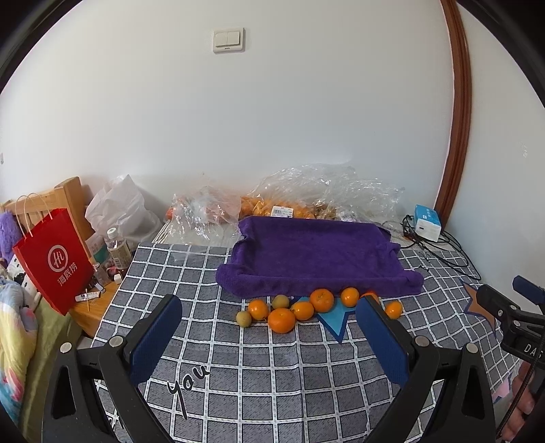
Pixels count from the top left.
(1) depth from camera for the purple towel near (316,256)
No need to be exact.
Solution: approx. 44 cm
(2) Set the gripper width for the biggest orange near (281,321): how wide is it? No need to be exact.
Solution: approx. 4 cm
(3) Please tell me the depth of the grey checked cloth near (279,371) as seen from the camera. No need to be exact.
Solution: approx. 24 cm
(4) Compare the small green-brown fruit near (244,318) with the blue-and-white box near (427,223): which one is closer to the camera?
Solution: the small green-brown fruit
